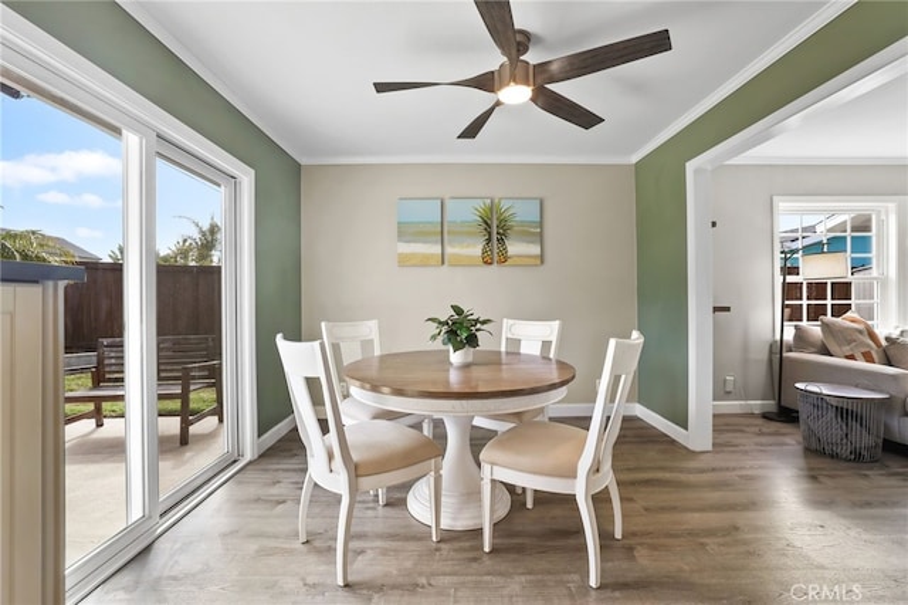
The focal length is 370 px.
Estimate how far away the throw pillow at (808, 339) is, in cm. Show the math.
Edge pixels: (791, 350), (828, 350)
Physical size: about 33.4 cm
Size in pixels = 828 - 791 = 37 px
Depth = focal length * physical size / size in pixels = 370 * 33.4 / 37 = 334.0 cm
